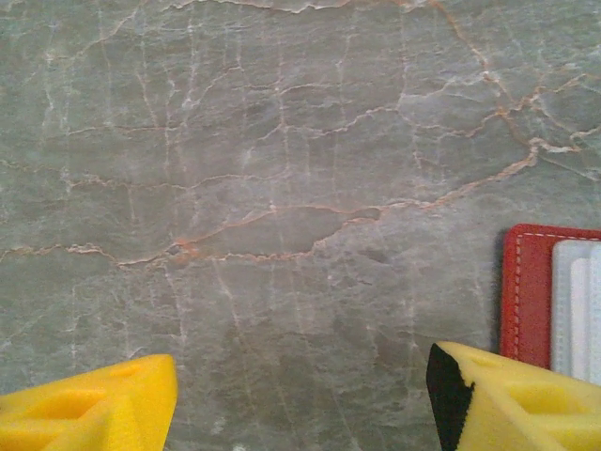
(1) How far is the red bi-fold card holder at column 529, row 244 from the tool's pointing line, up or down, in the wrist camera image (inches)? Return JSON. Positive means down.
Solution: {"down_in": -0.7}
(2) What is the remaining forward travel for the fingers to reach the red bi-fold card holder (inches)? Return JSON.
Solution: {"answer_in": 1.3}
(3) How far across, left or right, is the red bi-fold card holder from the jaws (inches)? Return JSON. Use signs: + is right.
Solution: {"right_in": 2.8}
